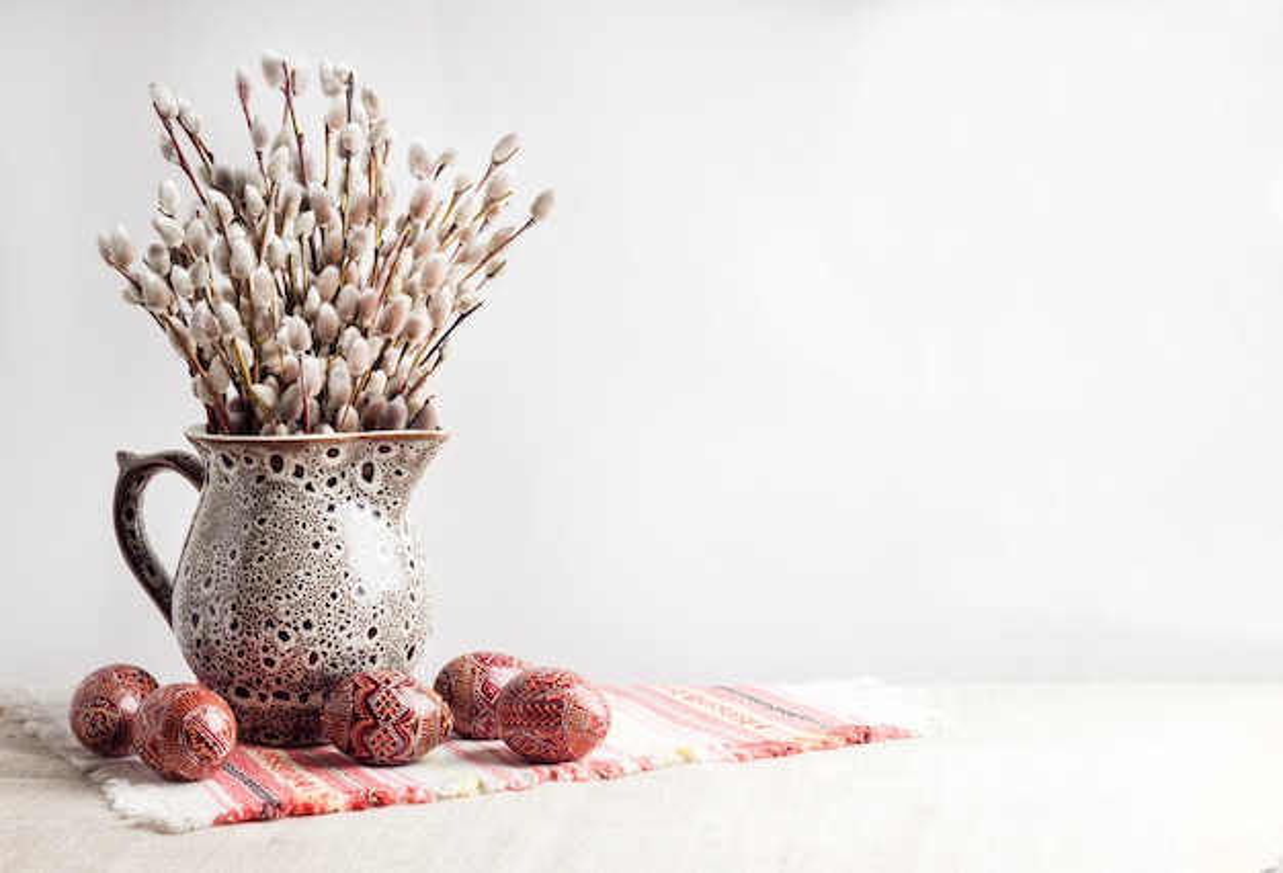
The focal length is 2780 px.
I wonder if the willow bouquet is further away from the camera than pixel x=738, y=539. no
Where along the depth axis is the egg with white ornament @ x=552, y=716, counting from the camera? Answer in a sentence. It's about 4.1 ft away.
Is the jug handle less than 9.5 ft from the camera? yes
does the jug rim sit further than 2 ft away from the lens yes
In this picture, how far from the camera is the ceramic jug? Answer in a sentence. The camera is 4.1 ft from the ceramic jug.
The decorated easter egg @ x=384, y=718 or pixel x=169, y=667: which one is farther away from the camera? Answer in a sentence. Pixel x=169, y=667 is further away.
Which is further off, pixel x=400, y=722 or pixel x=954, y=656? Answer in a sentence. The farther one is pixel x=954, y=656.
